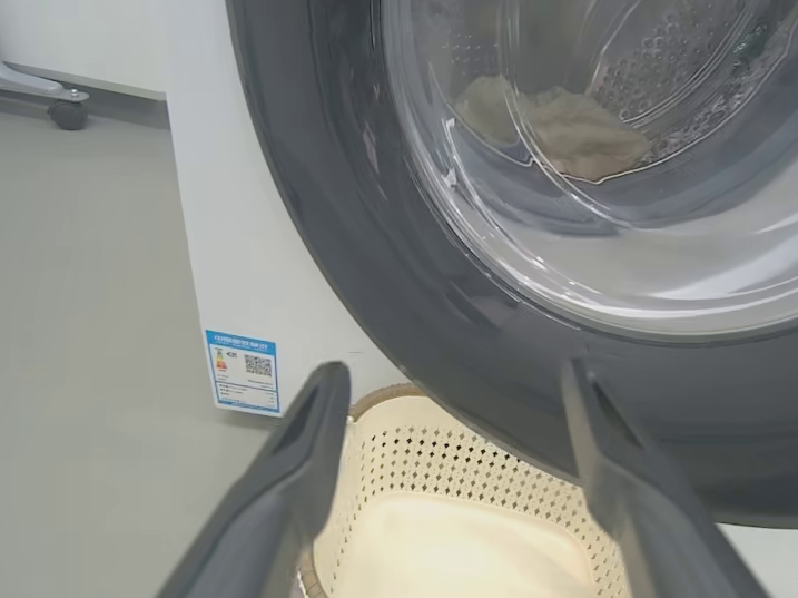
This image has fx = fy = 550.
Prompt: how far and which way, in camera directions (left/right, up/down, forward/back), is the basket at x=463, y=567 from the blue label sticker at x=240, y=355?
A. left by 18.4 centimetres, down by 18.1 centimetres and forward by 1.2 centimetres B. left by 18.4 centimetres, up by 18.1 centimetres and forward by 1.2 centimetres C. right by 18.4 centimetres, down by 18.1 centimetres and forward by 1.2 centimetres D. right by 18.4 centimetres, up by 18.1 centimetres and forward by 1.2 centimetres
Response: C. right by 18.4 centimetres, down by 18.1 centimetres and forward by 1.2 centimetres

Prompt: Toward the caster wheel: must the basket at x=463, y=567 shift left or right in the frame?
A. left B. right
Response: A. left

Prompt: Relative to the caster wheel, is the blue label sticker up or down in the image?
A. down B. up
Response: A. down

